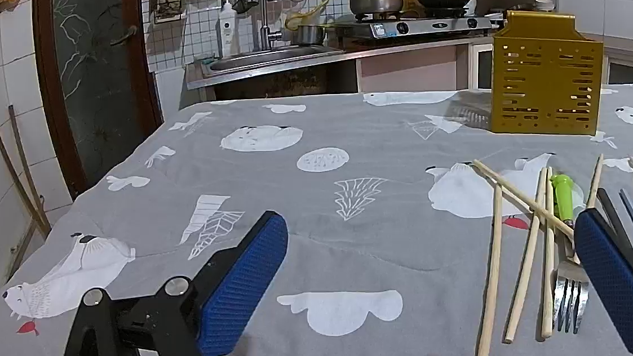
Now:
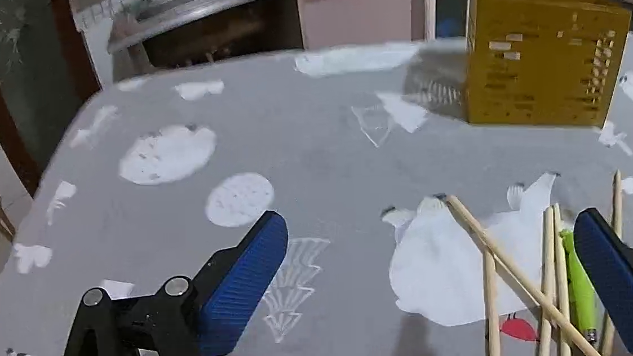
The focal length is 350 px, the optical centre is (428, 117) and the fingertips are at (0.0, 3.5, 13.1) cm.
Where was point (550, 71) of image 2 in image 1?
[549, 89]
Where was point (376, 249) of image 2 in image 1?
[420, 183]
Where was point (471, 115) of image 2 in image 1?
[493, 126]
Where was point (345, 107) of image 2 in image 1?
[401, 120]
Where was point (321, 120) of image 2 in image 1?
[384, 125]
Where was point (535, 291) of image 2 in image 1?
[530, 201]
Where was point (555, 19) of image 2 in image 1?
[551, 51]
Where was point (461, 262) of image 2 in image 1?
[479, 192]
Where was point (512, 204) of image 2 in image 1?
[517, 166]
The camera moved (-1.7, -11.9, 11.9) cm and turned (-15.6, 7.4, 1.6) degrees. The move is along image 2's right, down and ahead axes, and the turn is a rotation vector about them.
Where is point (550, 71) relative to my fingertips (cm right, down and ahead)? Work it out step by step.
Match in image 1: (549, 89)
Lens distortion: small
Corrected for the turn = (549, 89) rotated by (15.6, -7.4, -1.6) degrees = (504, -12)
Shift in y = -12 - 71 = -83 px
Pixels from centre = -12 - 117 = -129 px
Depth = (focal length × move down - pixels from centre × move ahead) / shift = (350 × (-11.9) - (-129) × 11.9) / (-83) = (-4165 - (-1535.1)) / (-83) = -2629.9 / (-83) = 31.7 cm
Right of the camera ≈ 11.6 cm
Down from the camera ≈ -4.4 cm
Offset = (right, down, depth) - fingertips = (11.6, -4.4, 31.7) - (0.0, 3.5, 13.1) = (11.6, -7.9, 18.6) cm
Would closing now pinch that exact spot? no
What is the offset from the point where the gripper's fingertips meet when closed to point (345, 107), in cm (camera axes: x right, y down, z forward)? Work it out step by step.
Match in image 1: (401, 120)
Lens distortion: small
Corrected for the turn = (401, 120) rotated by (15.6, -7.4, -1.6) degrees = (351, 23)
Shift in y = 23 - 107 = -84 px
Pixels from centre = 23 - 117 = -94 px
Depth = (focal length × move down - pixels from centre × move ahead) / shift = (350 × (-11.9) - (-94) × 11.9) / (-84) = (-4165 - (-1118.6)) / (-84) = -3046.4 / (-84) = 36.3 cm
Right of the camera ≈ -8.8 cm
Down from the camera ≈ -1.0 cm
Offset = (right, down, depth) - fingertips = (-8.8, -1.0, 36.3) - (0.0, 3.5, 13.1) = (-8.8, -4.5, 23.2) cm
Would closing now pinch that exact spot? no
